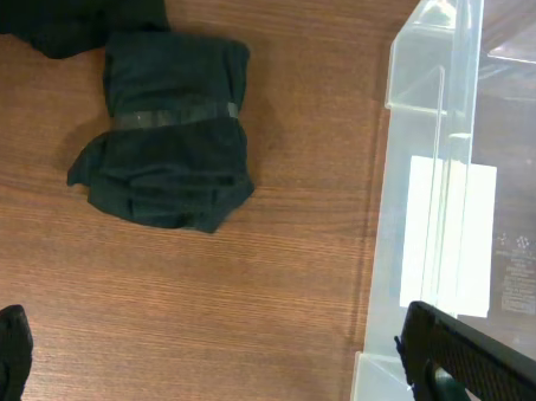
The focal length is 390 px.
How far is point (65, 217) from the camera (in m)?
0.323
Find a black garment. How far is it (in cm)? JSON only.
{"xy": [162, 169], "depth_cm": 28.6}
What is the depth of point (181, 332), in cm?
31.2
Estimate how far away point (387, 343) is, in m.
0.299
